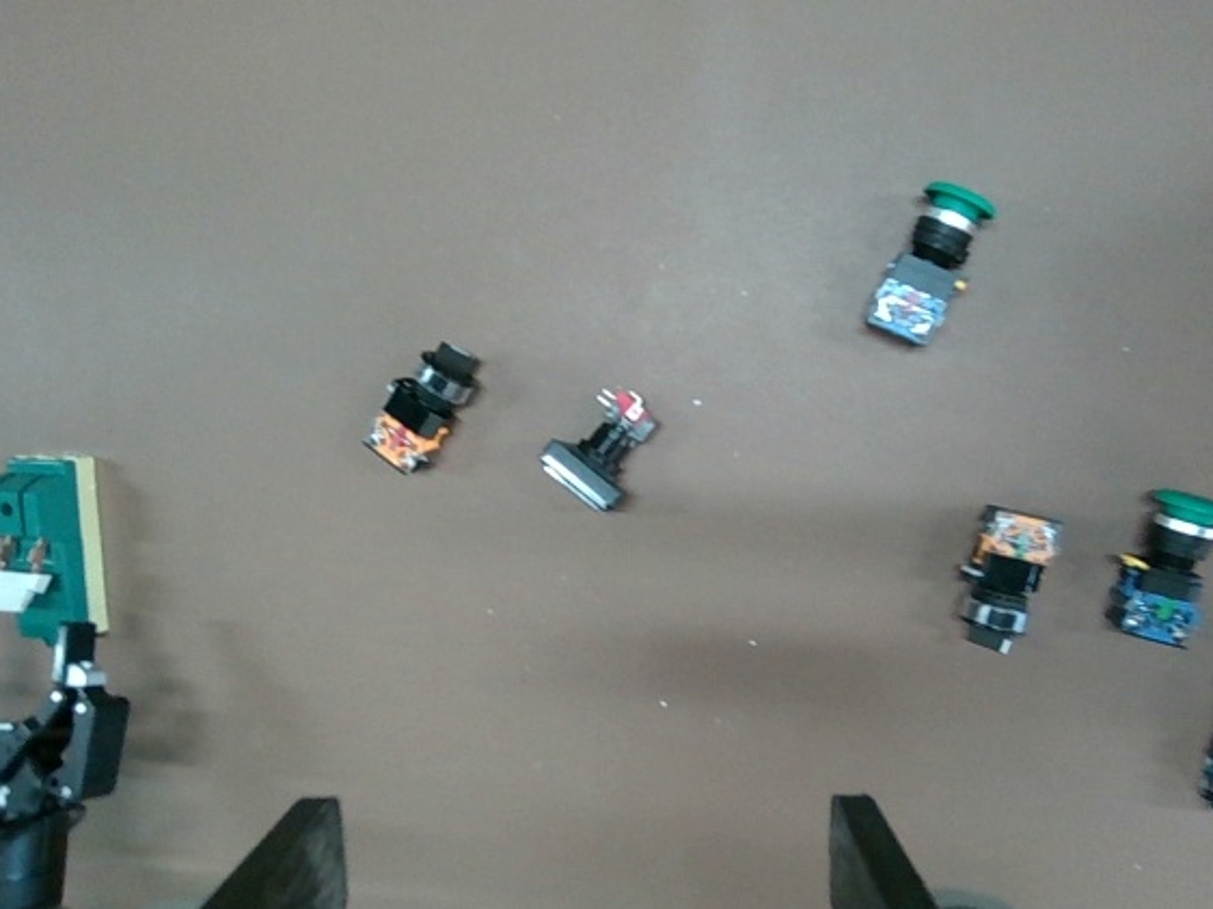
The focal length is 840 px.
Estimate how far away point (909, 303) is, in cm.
43.4
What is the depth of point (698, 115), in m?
0.459
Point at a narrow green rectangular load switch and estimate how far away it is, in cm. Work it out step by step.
Pixel: (39, 506)
Edges: (32, 455), (48, 642)
Apparent size = √((48 - 32)² + (642 - 455)²) = 188 px
Physical size ≈ 12.3 cm
Distance = focal length × physical size / apparent size = 840 × 12.3 / 188 = 55.0 cm
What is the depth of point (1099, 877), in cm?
48.5
